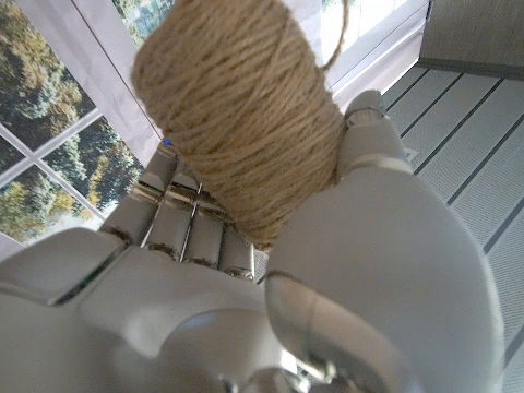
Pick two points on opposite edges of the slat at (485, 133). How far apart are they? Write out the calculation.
Actual span ≈ 18.6 cm
Opposite edges: (469, 119), (495, 143)
Span in the image = √((495 − 469)² + (143 − 119)²) = 35 px
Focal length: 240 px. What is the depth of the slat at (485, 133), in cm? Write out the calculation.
Distance = focal length × actual span / span in the image = 240 × 18.6 / 35 = 127.5 cm
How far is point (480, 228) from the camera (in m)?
1.089
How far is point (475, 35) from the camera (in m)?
1.461
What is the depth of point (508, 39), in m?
1.381
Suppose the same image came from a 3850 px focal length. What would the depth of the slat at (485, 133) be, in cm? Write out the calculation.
Distance = focal length × actual span / span in the image = 3850 × 18.6 / 35 = 2046.0 cm
